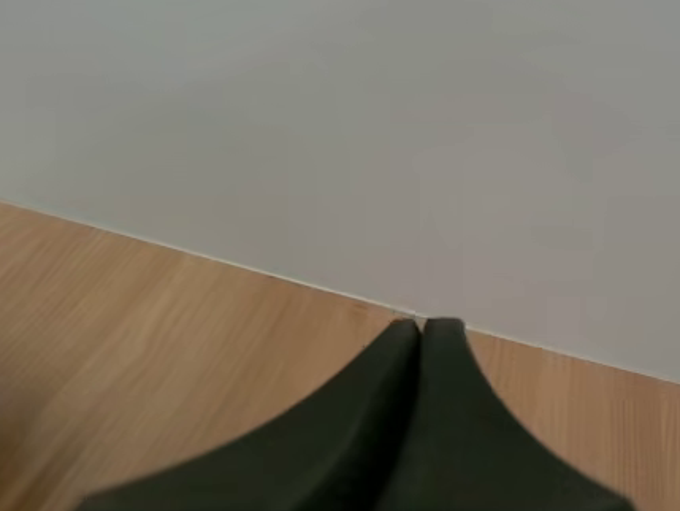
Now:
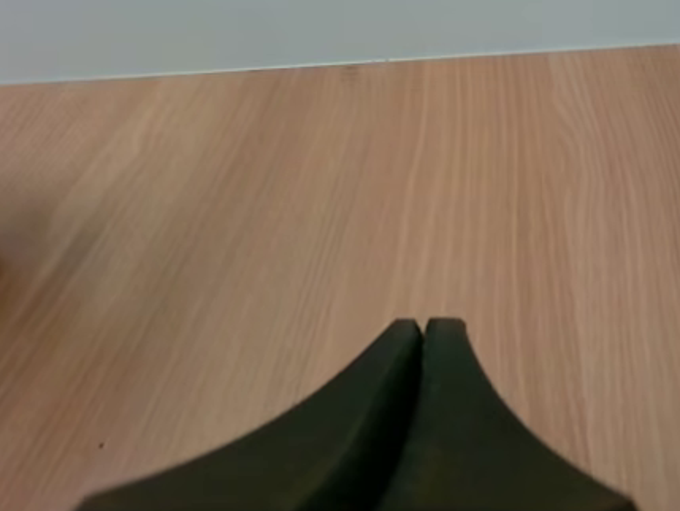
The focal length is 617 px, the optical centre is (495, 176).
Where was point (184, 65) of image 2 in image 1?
[210, 251]
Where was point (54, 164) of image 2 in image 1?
[59, 342]
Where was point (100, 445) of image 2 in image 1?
out of view
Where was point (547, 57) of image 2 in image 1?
[541, 355]
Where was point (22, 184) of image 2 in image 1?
[22, 360]
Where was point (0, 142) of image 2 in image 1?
[17, 292]
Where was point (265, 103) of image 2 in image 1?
[272, 327]
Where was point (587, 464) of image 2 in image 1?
out of view
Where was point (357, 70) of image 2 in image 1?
[366, 311]
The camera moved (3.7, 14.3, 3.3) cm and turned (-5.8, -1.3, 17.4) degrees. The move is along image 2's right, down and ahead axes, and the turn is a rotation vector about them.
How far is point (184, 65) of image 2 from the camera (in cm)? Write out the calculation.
Same point in image 1: (210, 251)
Lens distortion: small
Corrected for the turn = (210, 251) rotated by (5.8, 1.3, -17.4) degrees = (256, 266)
Parallax in y = 266 - 65 = 201 px
Pixels from centre = 266 - 176 = 90 px
Depth = (focal length * move down - pixels from centre * move ahead) / parallax = (617 * 14.3 - 90 * 3.3) / 201 = (8823.1 - 297) / 201 = 8526.1 / 201 = 42.4 cm
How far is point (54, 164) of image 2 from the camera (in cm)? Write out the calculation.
Same point in image 1: (59, 342)
Lens distortion: small
Corrected for the turn = (59, 342) rotated by (5.8, 1.3, -17.4) degrees = (149, 390)
Parallax in y = 390 - 164 = 226 px
Pixels from centre = 390 - 176 = 214 px
Depth = (focal length * move down - pixels from centre * move ahead) / parallax = (617 * 14.3 - 214 * 3.3) / 226 = (8823.1 - 706.2) / 226 = 8116.9 / 226 = 35.9 cm
